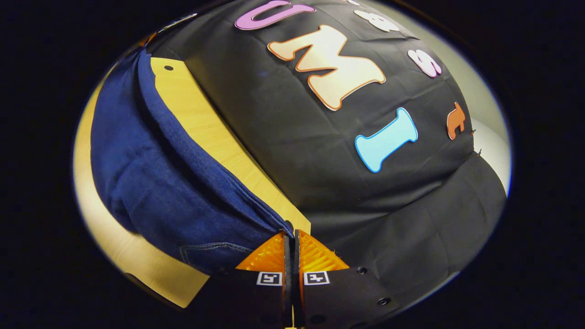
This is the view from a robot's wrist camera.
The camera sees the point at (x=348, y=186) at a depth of 532 mm.
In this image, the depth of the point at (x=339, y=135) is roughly 439 mm.
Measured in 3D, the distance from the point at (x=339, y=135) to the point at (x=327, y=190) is 244 mm.
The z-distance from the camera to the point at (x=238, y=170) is 428 mm.
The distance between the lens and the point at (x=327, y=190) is 551 mm.
